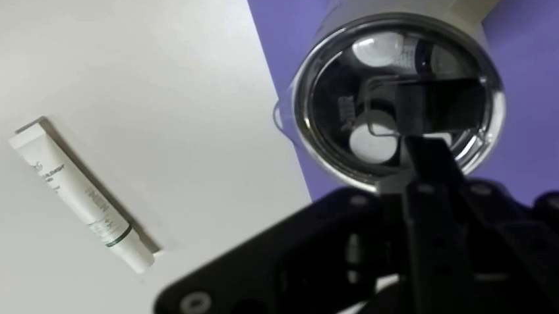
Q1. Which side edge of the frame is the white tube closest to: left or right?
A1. Left.

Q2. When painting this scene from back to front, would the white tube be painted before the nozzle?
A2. Yes.

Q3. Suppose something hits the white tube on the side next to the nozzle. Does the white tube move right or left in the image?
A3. Left.

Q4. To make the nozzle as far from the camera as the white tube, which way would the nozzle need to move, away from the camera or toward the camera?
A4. Away from the camera.

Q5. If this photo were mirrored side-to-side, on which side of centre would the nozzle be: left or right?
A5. Left.

